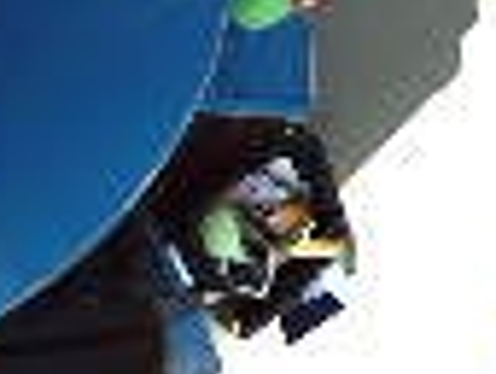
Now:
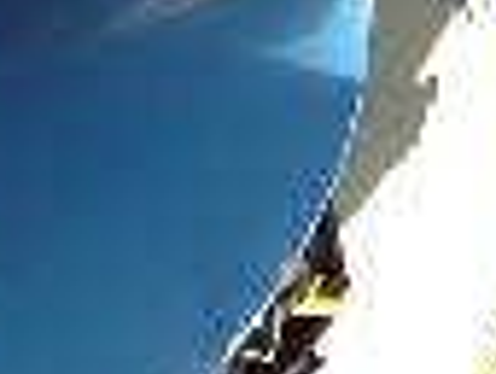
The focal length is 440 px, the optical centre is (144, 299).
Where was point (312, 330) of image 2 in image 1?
[312, 269]
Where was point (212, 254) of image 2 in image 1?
[68, 192]
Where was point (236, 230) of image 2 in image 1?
[85, 179]
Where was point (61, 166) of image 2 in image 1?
out of view
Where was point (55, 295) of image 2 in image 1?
out of view
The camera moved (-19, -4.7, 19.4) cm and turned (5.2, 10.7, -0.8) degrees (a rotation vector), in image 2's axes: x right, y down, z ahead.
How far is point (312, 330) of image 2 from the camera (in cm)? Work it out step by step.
Match in image 1: (312, 269)
Lens distortion: too large to triangulate
Estimated depth ≈ 113.1 cm
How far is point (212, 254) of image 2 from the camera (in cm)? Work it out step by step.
Match in image 1: (68, 192)
Lens distortion: small
Without the rotation = (68, 192) rotated by (-5.2, -10.7, 0.8) degrees = (-17, 228)
Shift in x = -17 - 212 = -229 px
Pixels from centre = -17 - 144 = -161 px
Depth = (focal length · move right - pixels from centre · move ahead) / shift = (440 · (-19) - (-161) · 19.4) / (-229) = (-8360 - (-3123.4)) / (-229) = -5236.6 / (-229) = 22.9 cm
